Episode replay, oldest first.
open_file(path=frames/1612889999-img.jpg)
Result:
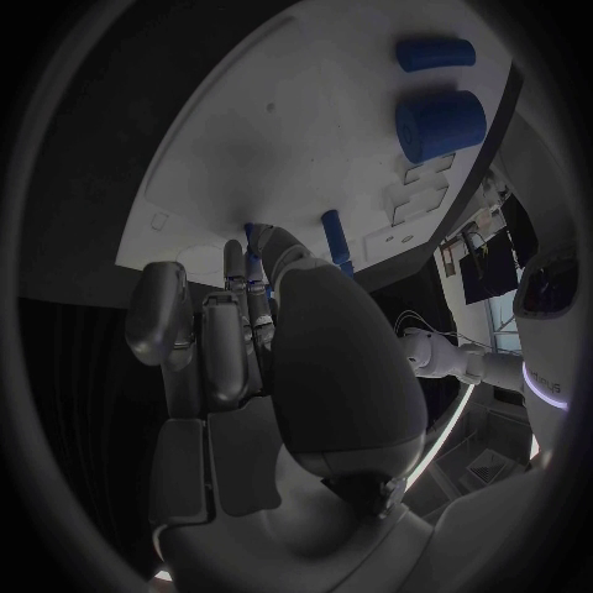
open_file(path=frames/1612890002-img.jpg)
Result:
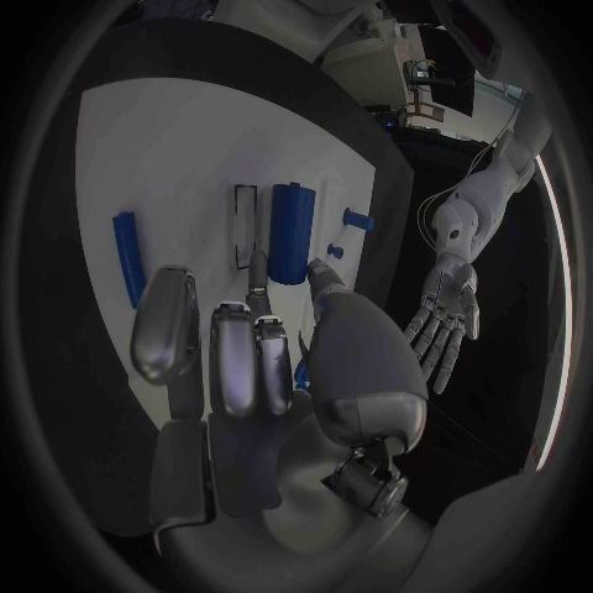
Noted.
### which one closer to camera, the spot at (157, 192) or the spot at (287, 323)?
the spot at (157, 192)

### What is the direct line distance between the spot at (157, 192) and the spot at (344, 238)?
about 24.4 centimeters

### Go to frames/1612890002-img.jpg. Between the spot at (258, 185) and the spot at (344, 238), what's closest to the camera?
the spot at (258, 185)

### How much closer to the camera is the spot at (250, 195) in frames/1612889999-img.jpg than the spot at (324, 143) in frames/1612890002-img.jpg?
5.9 centimeters

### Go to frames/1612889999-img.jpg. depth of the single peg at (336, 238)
about 13.5 centimeters

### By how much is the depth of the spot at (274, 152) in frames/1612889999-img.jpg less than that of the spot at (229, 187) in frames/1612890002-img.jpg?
3.2 centimeters

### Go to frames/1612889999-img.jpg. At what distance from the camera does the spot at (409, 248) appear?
about 30.3 centimeters

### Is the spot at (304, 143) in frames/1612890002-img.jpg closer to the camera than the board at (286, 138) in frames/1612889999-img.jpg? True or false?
false

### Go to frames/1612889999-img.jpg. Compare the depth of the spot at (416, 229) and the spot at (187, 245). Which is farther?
the spot at (416, 229)

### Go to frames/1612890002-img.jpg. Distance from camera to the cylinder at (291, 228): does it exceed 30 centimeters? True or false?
false

